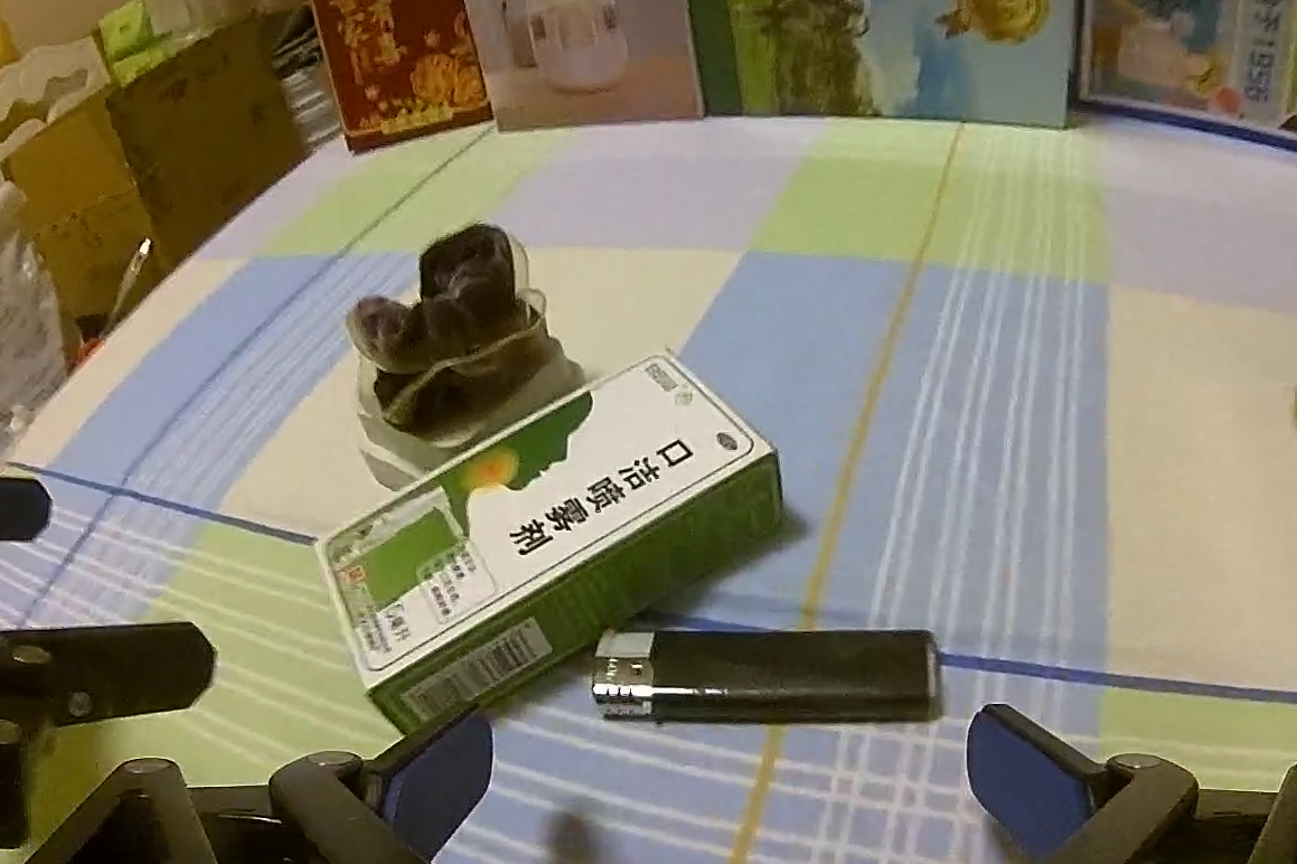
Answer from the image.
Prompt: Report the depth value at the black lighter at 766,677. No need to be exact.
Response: 19 centimetres.

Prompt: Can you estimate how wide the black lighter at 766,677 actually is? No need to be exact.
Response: 2 centimetres.

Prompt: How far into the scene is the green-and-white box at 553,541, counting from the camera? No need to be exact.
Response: 19 centimetres.

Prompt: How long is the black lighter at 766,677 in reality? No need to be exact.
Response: 8 centimetres.

